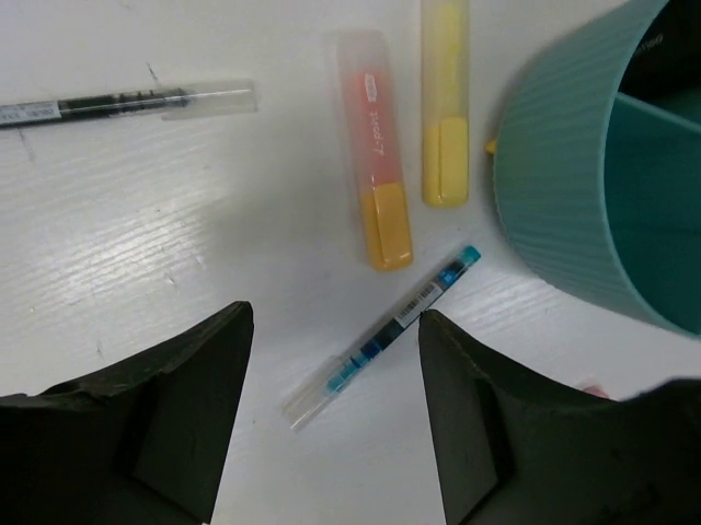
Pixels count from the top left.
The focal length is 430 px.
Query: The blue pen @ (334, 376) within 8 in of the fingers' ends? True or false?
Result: True.
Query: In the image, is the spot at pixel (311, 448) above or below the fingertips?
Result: Below.
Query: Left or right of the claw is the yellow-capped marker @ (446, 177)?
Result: right
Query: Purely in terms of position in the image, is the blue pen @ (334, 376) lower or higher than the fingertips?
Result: Lower.
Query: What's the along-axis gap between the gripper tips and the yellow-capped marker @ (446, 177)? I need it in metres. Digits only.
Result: 0.093
